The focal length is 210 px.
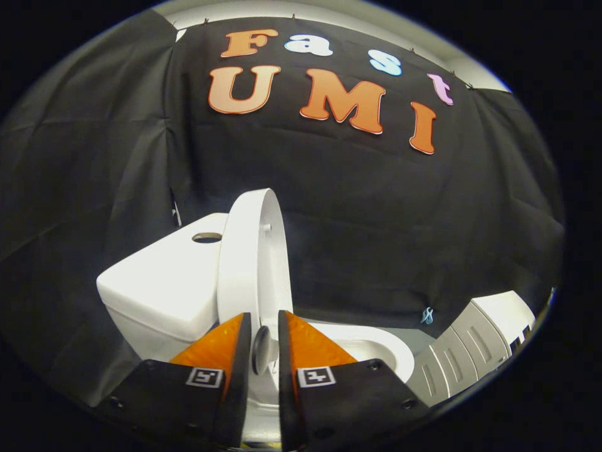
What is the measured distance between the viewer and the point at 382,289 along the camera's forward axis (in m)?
1.078

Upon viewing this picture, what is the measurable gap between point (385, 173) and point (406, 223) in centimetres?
31.3

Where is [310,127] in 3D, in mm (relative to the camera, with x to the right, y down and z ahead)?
(58, -504, 821)

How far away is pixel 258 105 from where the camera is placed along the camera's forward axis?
76.7cm

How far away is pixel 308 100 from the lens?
77.1 centimetres

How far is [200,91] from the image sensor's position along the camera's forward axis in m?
0.714

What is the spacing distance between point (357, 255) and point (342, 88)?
95.5 centimetres

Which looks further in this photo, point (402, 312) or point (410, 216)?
point (402, 312)

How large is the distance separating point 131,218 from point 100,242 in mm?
192

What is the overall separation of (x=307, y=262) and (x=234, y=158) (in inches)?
26.74

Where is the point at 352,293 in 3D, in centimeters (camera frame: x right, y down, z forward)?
(30.5, 42.8, 108.2)

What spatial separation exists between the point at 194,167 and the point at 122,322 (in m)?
0.917

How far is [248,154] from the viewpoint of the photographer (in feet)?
2.792

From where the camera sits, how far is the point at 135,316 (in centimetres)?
14.4

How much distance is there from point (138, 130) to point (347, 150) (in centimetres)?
93.2

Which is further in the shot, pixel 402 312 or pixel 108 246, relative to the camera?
pixel 402 312

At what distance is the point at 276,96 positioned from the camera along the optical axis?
758 millimetres

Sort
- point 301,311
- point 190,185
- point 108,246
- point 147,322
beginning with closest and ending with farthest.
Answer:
point 147,322 → point 108,246 → point 190,185 → point 301,311

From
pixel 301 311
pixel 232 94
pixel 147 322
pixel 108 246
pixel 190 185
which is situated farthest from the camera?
pixel 301 311

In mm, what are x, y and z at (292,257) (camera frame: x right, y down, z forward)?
(-40, 182, 1022)

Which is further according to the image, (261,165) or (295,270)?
(295,270)

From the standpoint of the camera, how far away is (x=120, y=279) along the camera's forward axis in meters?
0.160

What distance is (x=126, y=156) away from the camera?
564 mm
